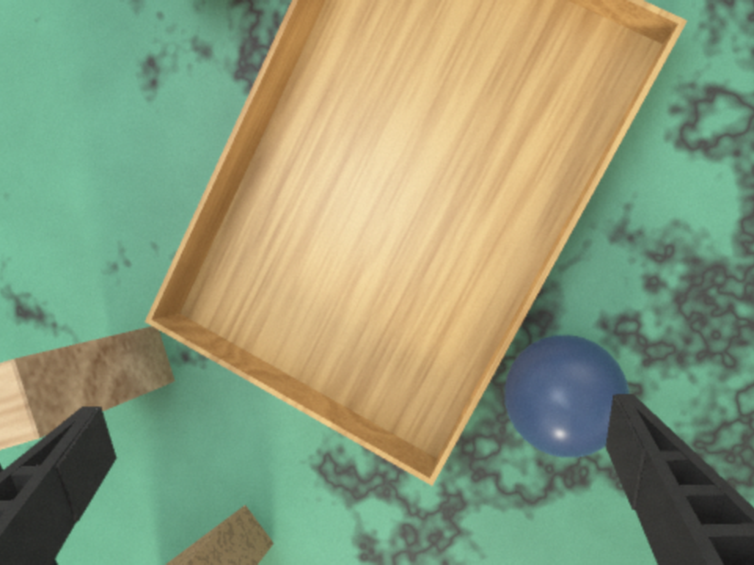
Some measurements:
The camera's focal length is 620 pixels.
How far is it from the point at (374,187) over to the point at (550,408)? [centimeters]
11 cm

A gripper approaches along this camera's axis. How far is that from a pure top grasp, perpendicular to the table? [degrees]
12°

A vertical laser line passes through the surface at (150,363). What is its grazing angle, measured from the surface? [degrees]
0°

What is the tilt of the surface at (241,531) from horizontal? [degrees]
90°

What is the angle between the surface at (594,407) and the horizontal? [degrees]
21°

